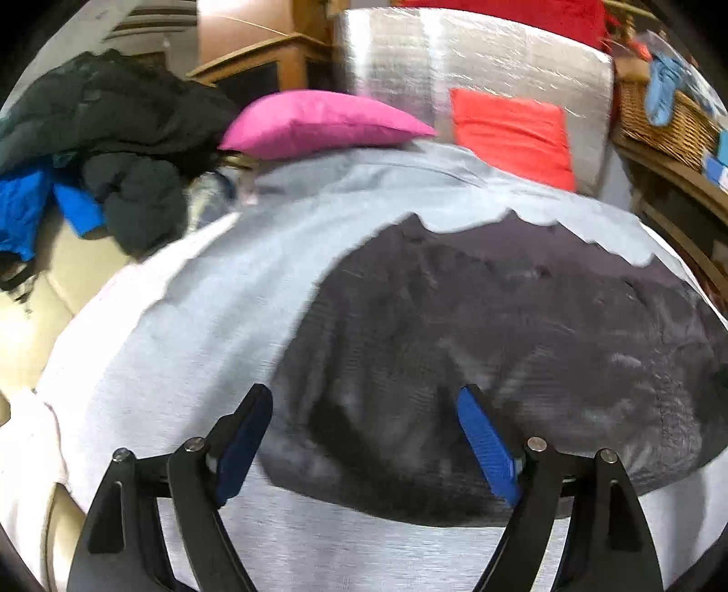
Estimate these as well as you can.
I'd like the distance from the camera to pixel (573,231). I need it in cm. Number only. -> 39.4
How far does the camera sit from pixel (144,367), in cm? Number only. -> 23.1
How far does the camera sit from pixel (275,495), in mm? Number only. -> 151
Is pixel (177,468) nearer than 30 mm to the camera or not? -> no
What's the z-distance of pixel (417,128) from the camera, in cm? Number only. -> 45.1
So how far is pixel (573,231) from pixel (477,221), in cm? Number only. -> 20.5
